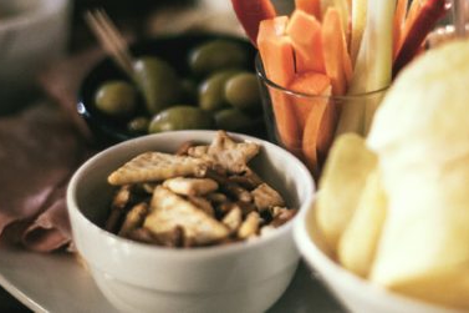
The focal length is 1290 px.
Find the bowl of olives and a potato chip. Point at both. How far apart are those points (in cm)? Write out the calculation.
Bowl of olives: at (176, 89), depth: about 61.7 cm
Potato chip: at (455, 161), depth: about 42.9 cm
Gap in the image plane: about 11.5 cm
Depth gap = 61.7 - 42.9 = 18.8 cm
Straight-line distance = sqrt(gap in the image plane^2 + depth gap^2) = sqrt(11.5^2 + 18.8^2) = 22.0 cm
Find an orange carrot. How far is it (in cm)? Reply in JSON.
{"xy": [280, 76], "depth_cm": 53.4}
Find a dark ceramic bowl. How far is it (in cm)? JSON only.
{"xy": [142, 49], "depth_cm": 66.0}
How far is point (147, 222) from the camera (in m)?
0.495
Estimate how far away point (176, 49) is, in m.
0.663
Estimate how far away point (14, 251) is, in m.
0.551
